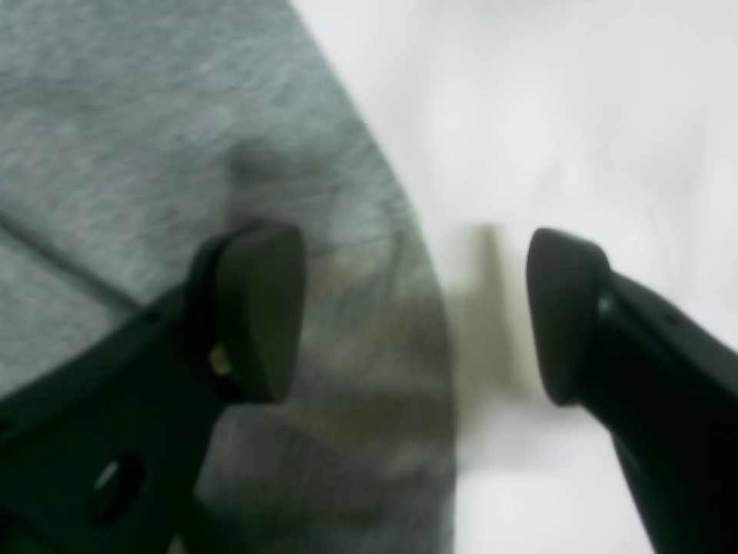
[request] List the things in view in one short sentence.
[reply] There is a grey piece of cloth, a white surface and two dark gripper fingers.
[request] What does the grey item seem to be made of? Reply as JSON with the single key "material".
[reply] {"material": "fabric"}
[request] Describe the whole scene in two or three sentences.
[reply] A piece of grey, mottled fabric lies on a plain white surface, with its curved edge running down the middle of the view. Two dark gripper fingers reach in from the lower left and lower right. The picture is rather blurry, and a soft shadow falls on the white surface between the fingers.
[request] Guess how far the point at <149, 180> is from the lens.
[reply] Approx. 15.0 cm.
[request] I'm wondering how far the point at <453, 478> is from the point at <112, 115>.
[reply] Approx. 17.3 cm.
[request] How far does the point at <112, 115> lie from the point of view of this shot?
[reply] Approx. 15.0 cm.
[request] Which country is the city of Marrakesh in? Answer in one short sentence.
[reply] Marrakesh is in Morocco.
